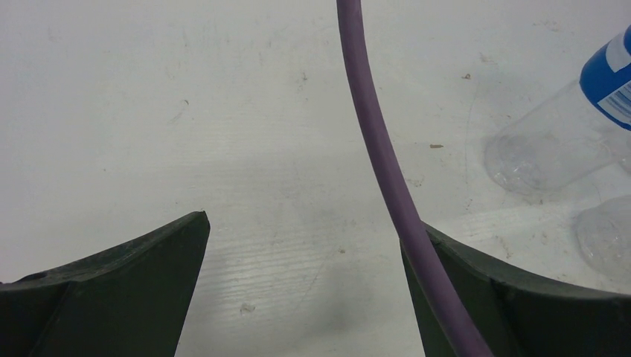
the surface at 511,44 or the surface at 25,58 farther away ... the surface at 511,44
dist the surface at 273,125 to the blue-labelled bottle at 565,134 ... 20cm
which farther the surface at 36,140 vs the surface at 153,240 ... the surface at 36,140
